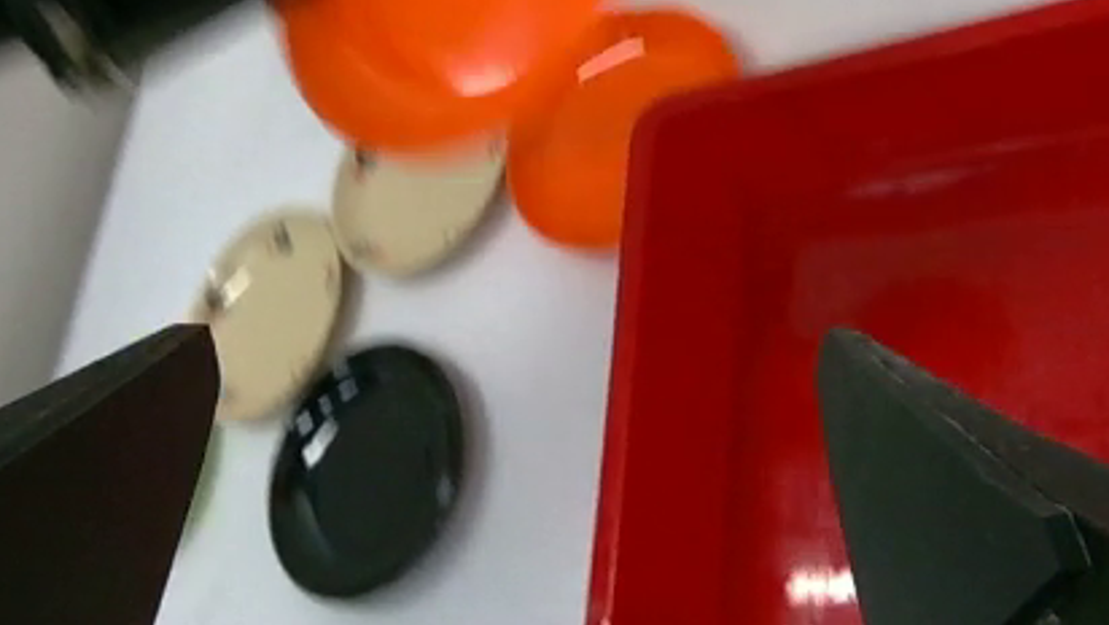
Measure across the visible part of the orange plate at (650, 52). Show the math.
Actual size ≈ 14.8 cm
Edges: (536, 227), (688, 11)
Size in the image = sqrt((688 - 536)^2 + (227 - 11)^2) = 264 px
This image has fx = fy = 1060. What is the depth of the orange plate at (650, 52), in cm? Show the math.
Depth = focal length * actual size / size in the image = 1060 * 14.8 / 264 = 59.4 cm
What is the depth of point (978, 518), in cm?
9.1
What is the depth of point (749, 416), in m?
0.49
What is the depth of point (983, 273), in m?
0.45
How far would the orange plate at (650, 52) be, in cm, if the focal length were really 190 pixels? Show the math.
Depth = focal length * actual size / size in the image = 190 * 14.8 / 264 = 10.7 cm
